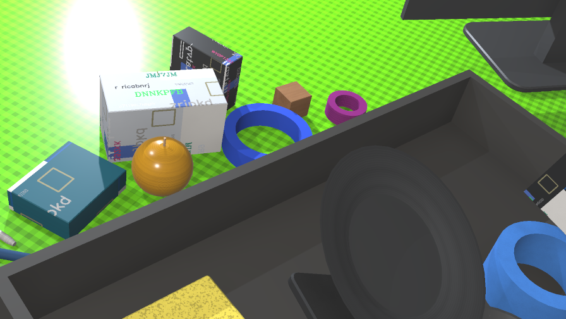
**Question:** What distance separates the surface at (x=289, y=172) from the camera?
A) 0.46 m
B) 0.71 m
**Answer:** B

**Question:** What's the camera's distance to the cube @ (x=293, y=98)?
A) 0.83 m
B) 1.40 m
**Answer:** A

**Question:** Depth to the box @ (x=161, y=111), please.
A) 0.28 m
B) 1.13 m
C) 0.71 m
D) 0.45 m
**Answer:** C

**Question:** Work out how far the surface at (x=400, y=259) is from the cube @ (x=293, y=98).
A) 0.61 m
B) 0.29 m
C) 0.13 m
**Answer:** B

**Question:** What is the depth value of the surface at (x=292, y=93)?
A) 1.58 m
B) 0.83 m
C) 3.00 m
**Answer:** B

